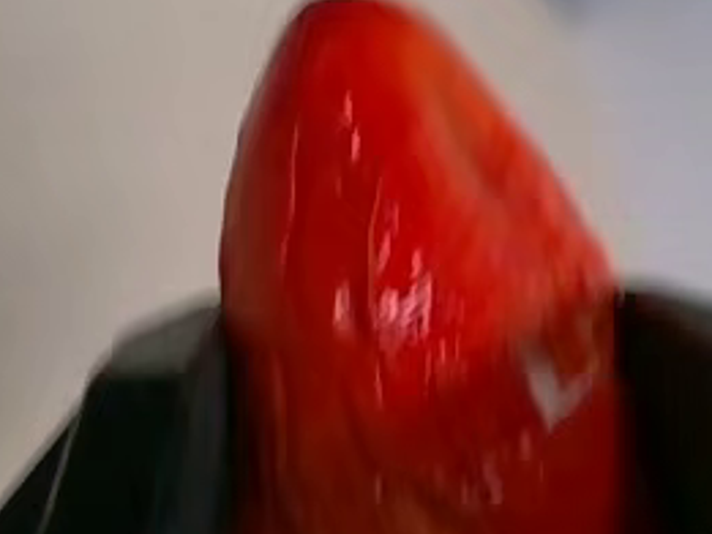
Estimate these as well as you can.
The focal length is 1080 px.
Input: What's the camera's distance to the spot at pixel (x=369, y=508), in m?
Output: The spot at pixel (x=369, y=508) sits about 0.079 m away.
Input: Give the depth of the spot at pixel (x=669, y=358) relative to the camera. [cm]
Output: The camera is 8.2 cm from the spot at pixel (x=669, y=358).
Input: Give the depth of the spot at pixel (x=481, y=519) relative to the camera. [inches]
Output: About 3.1 in.
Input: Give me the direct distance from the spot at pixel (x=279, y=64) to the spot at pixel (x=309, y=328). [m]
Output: 0.023 m
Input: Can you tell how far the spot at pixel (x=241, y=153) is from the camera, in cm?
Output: It's roughly 8.9 cm from the lens.
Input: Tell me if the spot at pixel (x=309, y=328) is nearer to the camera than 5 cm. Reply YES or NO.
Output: NO
